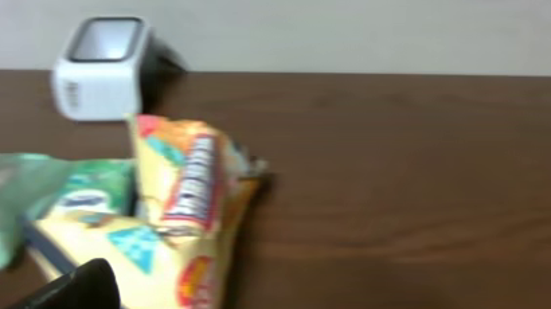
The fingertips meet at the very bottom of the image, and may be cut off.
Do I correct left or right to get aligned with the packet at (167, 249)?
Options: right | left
left
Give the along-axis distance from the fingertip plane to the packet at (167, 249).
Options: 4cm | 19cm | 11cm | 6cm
11cm
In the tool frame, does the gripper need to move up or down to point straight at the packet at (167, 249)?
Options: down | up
down
